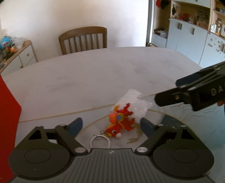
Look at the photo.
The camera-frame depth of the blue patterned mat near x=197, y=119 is 15.5 centimeters.
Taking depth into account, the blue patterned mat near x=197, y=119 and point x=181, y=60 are 28.6 centimeters apart.
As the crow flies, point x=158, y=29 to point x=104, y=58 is 279.8 centimeters.
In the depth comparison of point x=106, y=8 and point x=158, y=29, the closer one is point x=106, y=8.
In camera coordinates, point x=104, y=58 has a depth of 33.2 centimeters.
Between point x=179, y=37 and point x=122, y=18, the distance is 151.3 centimeters.
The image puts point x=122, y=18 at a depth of 86.5 centimeters.
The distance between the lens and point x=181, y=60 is 34.3 centimeters.
